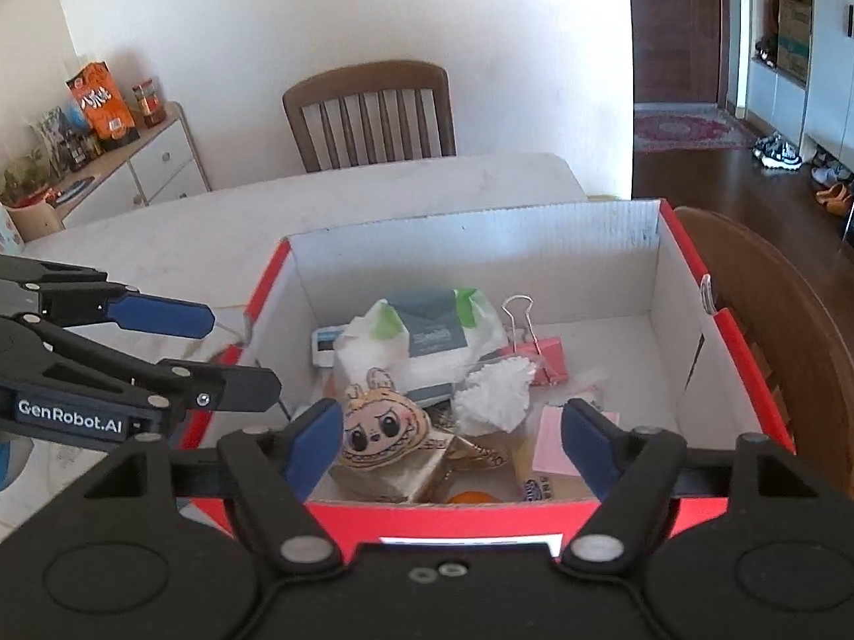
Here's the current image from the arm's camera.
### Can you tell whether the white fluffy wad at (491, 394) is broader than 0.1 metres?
No

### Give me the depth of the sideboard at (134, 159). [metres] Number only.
1.042

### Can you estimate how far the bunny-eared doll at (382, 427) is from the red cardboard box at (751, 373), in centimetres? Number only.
18.7

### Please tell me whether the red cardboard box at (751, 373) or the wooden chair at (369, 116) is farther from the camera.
wooden chair

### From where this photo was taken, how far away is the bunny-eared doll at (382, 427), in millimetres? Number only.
253

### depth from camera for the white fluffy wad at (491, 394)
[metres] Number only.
0.281

